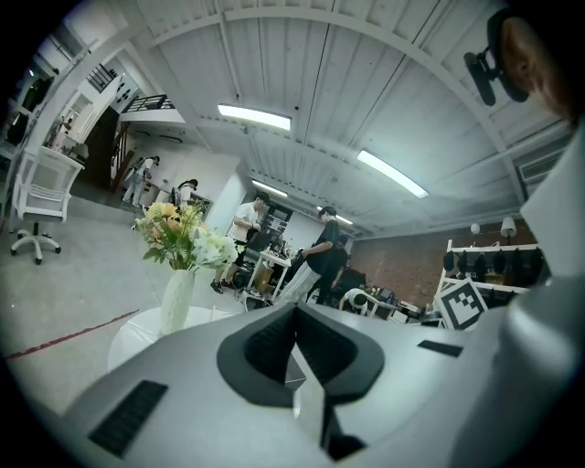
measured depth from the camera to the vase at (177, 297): 0.254 meters.
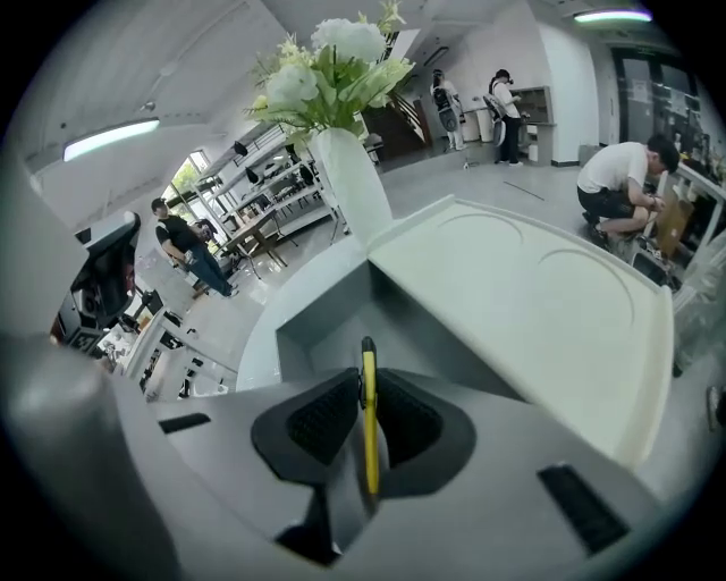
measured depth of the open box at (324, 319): 0.198 meters.
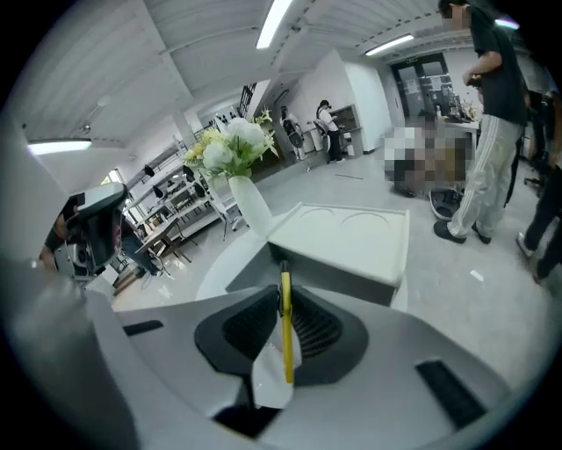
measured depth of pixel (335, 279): 0.188 meters.
